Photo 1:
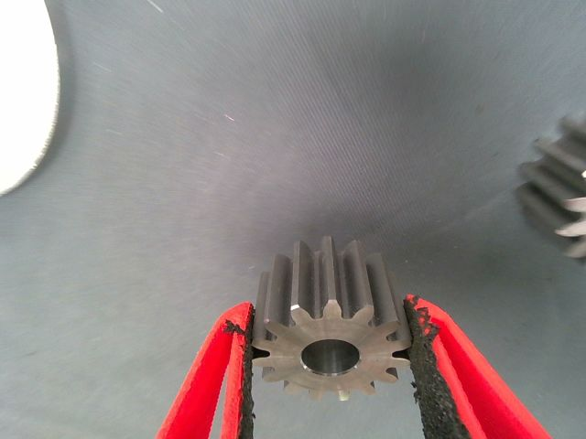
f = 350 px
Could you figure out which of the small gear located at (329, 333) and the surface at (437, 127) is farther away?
surface at (437, 127)
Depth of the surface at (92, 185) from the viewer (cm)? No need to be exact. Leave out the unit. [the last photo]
13
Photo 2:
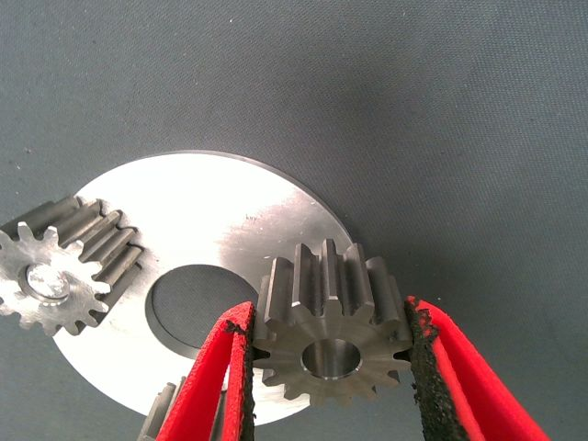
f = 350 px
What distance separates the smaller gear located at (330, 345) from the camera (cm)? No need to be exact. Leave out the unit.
10
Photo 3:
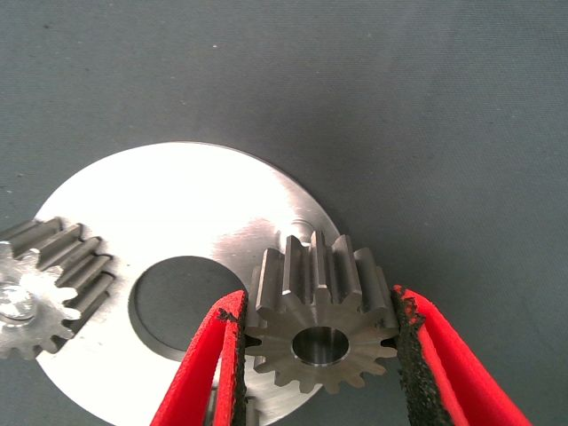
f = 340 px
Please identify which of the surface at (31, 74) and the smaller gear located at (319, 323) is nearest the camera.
smaller gear located at (319, 323)
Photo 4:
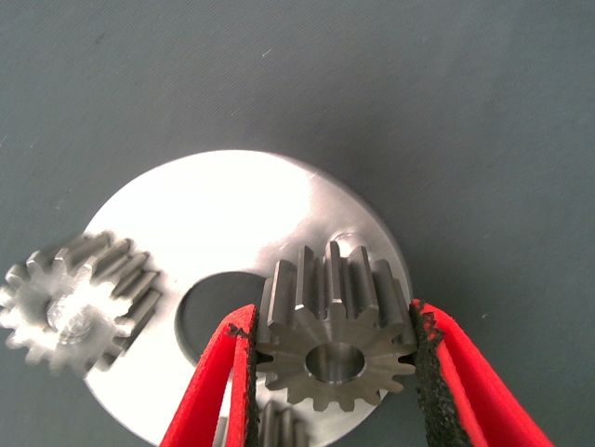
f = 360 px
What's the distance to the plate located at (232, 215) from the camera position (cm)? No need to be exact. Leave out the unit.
13
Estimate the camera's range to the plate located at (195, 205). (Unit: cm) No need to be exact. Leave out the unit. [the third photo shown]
13
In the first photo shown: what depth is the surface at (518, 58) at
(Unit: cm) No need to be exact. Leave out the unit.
11
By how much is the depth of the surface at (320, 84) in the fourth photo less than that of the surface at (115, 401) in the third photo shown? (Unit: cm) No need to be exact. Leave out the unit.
2
